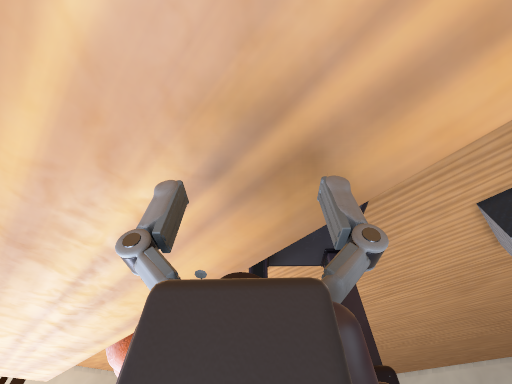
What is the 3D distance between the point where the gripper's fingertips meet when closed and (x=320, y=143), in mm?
50

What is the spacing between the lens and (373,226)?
0.290 ft

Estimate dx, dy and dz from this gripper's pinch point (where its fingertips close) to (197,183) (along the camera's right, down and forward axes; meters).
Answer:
(-0.038, -0.004, 0.034)

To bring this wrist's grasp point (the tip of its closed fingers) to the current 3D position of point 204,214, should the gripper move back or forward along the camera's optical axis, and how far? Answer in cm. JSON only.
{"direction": "forward", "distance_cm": 5.5}

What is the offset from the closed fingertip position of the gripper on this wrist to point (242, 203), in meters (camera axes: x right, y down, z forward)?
(-0.008, 0.010, 0.047)

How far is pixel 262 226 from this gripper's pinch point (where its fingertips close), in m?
0.07

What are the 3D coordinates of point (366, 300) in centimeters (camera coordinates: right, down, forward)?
(97.0, 95.3, 198.5)

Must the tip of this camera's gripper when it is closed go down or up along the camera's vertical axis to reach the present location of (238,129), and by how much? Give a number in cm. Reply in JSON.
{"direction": "up", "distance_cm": 3.3}

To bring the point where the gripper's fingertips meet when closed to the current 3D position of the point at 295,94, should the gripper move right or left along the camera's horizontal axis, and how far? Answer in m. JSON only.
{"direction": "right", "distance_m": 0.022}

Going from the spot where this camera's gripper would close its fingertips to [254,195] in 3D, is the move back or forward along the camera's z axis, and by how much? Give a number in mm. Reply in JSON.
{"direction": "forward", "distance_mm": 41}

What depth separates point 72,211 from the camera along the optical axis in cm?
17.5

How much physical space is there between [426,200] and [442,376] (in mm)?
4177

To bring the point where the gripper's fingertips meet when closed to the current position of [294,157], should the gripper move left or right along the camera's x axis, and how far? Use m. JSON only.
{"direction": "right", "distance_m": 0.026}

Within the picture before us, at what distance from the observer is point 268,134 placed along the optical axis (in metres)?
0.13

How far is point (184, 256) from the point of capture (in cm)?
21.5

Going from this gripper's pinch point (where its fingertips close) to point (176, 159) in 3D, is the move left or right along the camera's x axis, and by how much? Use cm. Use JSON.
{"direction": "left", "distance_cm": 4.8}

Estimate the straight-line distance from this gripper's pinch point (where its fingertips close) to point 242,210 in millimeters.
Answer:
55

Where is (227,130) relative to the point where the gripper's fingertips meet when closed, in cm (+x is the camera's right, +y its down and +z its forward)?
(-1.4, -3.3, 0.8)

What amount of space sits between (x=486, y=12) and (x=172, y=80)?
0.452 feet

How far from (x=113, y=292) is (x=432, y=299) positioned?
252.9 centimetres
